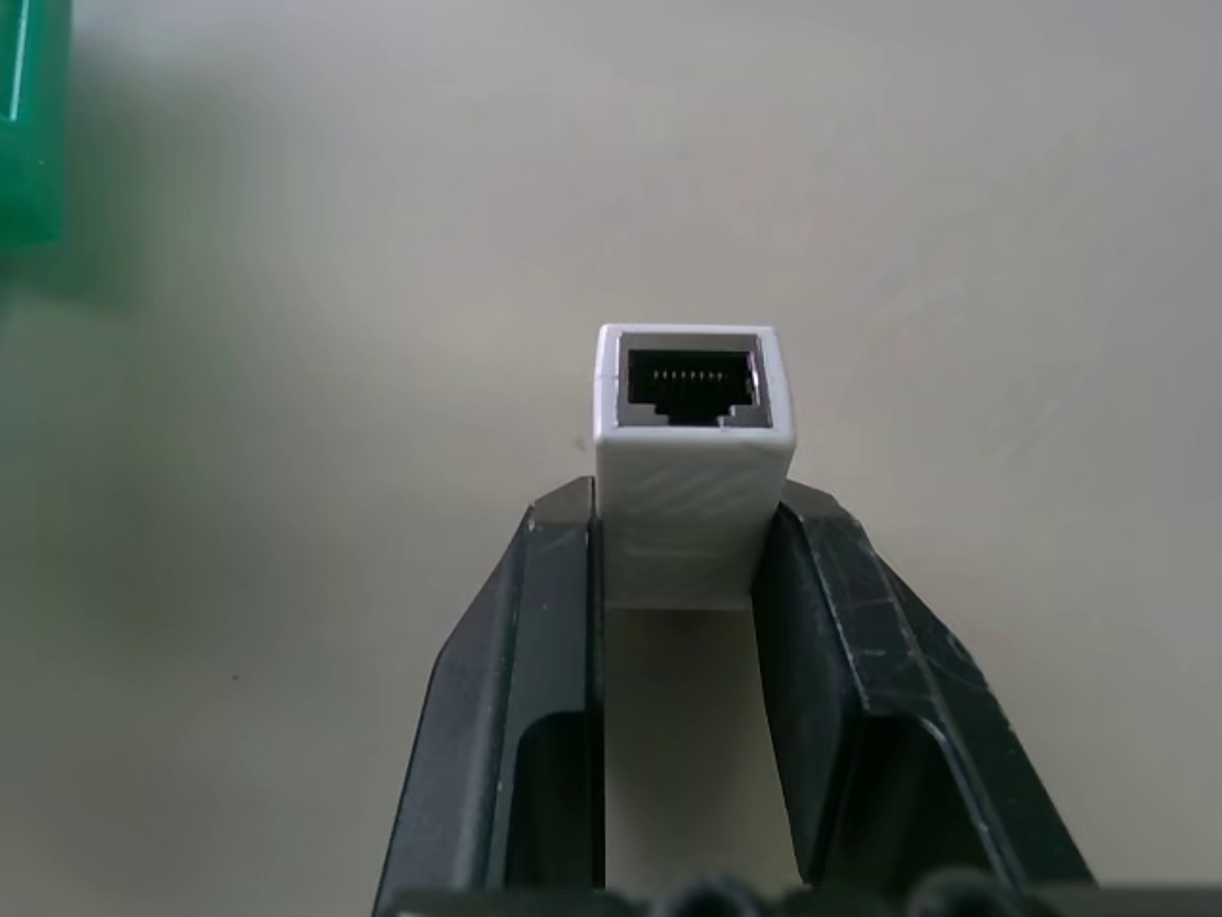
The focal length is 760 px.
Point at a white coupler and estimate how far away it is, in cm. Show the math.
Pixel: (694, 451)
Edge pixels: (596, 468), (789, 468)
Span in pixels = 789 − 596 = 193 px
Real span ≈ 2.0 cm
Distance = focal length × real span ÷ span in pixels = 760 × 2.0 ÷ 193 = 7.9 cm
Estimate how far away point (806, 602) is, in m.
0.071
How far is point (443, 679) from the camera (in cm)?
6.5
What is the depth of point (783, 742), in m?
0.074
